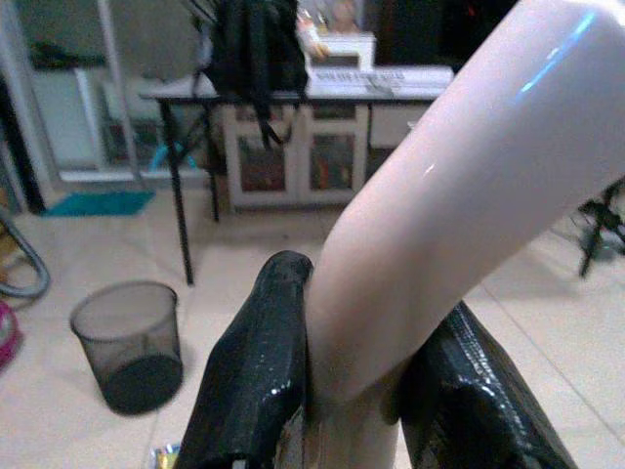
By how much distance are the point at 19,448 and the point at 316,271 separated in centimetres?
107.3

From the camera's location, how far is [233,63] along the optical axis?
3.196 ft

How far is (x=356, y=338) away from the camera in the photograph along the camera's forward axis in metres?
0.061

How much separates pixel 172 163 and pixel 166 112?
14.3cm

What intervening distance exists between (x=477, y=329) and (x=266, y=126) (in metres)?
1.014

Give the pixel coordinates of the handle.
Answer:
(439,195)

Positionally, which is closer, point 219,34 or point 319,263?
point 319,263

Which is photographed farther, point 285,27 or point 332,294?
point 285,27

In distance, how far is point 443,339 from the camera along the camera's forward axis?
0.202ft

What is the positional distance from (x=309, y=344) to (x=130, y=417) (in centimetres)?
99.7

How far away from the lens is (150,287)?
966 mm

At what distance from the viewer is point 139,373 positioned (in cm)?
85.8

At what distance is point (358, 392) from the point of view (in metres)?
0.066

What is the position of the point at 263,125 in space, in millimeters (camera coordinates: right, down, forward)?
(-127, -266, 1024)

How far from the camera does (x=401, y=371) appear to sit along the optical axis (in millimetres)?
65

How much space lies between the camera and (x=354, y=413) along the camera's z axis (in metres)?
0.069

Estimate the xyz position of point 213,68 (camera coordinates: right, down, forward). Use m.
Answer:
(-0.258, -0.417, 1.035)
